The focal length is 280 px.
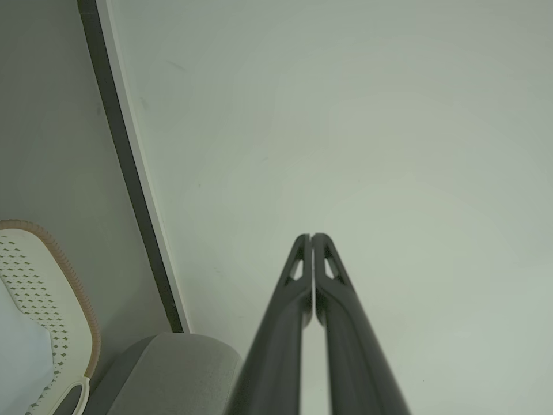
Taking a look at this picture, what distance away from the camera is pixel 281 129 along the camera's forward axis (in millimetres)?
675

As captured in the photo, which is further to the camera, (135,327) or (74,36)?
(135,327)

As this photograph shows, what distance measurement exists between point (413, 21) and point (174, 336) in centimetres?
90.7

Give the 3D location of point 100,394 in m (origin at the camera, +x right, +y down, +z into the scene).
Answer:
(-0.384, 0.408, 0.617)

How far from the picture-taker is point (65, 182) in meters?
0.604

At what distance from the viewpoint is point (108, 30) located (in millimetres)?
626

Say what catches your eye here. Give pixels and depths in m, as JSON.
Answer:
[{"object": "basket", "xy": [40, 288], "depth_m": 0.448}]

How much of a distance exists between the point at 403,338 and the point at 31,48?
3.969ft

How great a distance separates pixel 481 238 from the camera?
716mm

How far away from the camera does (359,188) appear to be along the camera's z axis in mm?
710

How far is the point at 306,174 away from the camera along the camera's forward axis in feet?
2.342

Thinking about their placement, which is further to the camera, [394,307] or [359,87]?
[394,307]

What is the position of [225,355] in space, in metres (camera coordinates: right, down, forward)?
(-0.124, 0.366, 0.689)

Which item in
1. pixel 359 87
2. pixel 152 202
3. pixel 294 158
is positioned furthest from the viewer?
pixel 152 202

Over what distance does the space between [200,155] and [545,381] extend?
4.911 feet

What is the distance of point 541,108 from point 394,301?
0.637 meters

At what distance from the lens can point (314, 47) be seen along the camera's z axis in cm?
59.4

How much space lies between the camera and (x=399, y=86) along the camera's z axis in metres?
0.596
